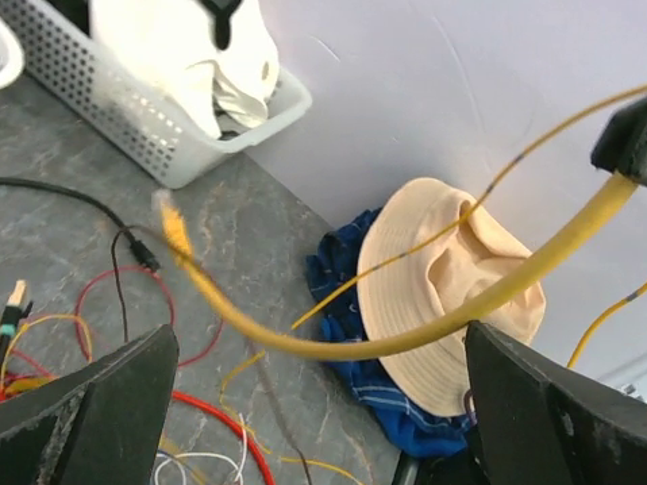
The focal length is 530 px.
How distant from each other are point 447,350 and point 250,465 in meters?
0.222

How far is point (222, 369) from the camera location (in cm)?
46.8

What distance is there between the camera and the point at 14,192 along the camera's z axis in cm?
46.6

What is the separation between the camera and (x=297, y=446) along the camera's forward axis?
0.459 meters

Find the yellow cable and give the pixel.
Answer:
(427, 331)

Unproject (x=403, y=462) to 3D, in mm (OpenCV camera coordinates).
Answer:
(80, 221, 519)

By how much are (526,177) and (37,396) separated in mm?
650

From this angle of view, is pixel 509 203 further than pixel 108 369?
Yes

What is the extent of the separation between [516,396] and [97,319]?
1.299 ft

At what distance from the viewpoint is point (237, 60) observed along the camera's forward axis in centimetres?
61.0

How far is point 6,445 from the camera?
0.227 feet

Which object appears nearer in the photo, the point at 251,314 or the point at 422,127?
the point at 251,314

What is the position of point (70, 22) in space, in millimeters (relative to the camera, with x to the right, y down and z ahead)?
(-251, -218, 535)

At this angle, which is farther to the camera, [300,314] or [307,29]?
[307,29]

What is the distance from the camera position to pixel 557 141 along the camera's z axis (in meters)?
0.629

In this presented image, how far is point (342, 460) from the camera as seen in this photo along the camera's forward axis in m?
0.476

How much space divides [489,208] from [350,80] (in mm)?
243

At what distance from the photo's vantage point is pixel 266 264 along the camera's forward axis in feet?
1.964
